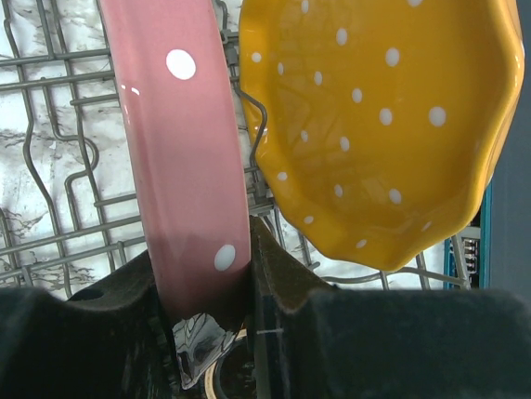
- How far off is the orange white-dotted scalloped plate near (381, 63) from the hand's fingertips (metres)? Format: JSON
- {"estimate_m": 0.103}
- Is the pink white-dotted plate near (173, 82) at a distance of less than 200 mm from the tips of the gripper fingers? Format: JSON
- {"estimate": true}
